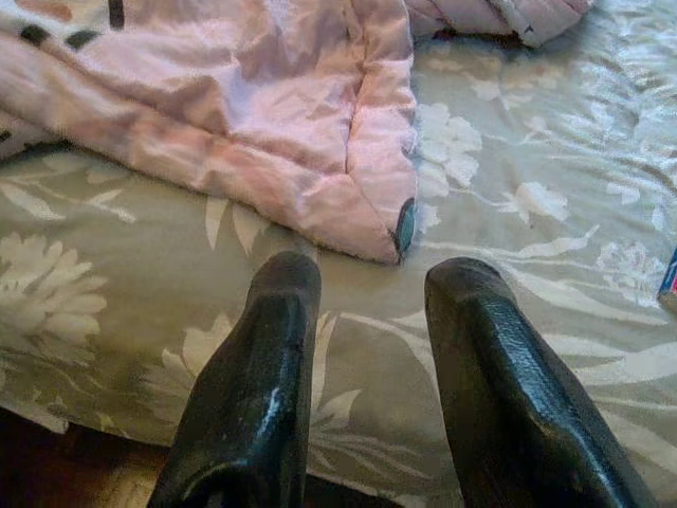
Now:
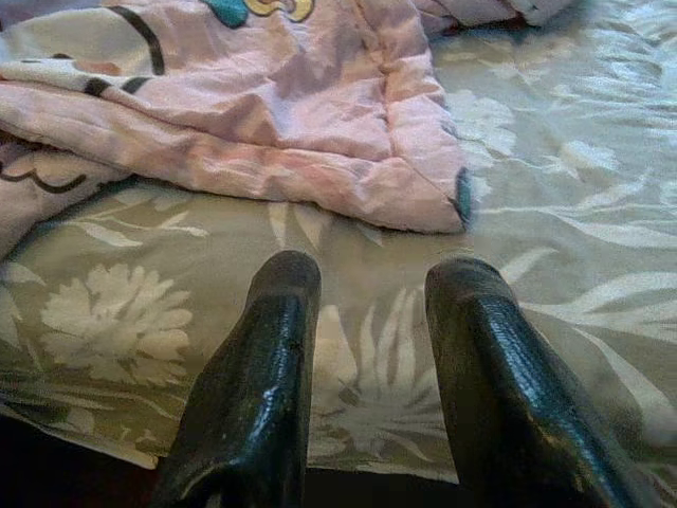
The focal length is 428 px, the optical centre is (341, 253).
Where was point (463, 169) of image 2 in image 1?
[412, 200]
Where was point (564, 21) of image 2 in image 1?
[559, 47]
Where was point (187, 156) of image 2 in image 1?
[128, 130]
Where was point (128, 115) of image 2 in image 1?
[67, 75]
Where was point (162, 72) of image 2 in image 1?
[120, 26]
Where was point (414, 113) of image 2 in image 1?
[377, 127]
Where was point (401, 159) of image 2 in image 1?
[350, 178]
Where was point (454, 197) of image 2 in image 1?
[394, 229]
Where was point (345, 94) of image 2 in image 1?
[315, 88]
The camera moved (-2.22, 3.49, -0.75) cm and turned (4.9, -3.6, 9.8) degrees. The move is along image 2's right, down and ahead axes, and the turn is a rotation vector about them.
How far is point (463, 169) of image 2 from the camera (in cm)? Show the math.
Same point in image 1: (412, 200)
Lens distortion: small
With the camera's turn undone = (412, 200) rotated by (-4.9, 3.6, -9.8) degrees = (432, 223)
Disparity in y = 223 - 169 = 54 px
Pixels from centre = 223 - 253 = -30 px
Depth = (focal length * move down - pixels from centre * move ahead) / disparity = (428 * 3.49 - (-30) * (-0.75)) / 54 = (1493.72 - 22.5) / 54 = 1471.22 / 54 = 27.2 cm
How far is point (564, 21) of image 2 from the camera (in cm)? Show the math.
Same point in image 1: (559, 47)
Lens distortion: small
With the camera's turn undone = (559, 47) rotated by (-4.9, 3.6, -9.8) degrees = (549, 49)
Disparity in y = 49 - 21 = 28 px
Pixels from centre = 49 - 253 = -204 px
Depth = (focal length * move down - pixels from centre * move ahead) / disparity = (428 * 3.49 - (-204) * (-0.75)) / 28 = (1493.72 - 153) / 28 = 1340.72 / 28 = 47.9 cm
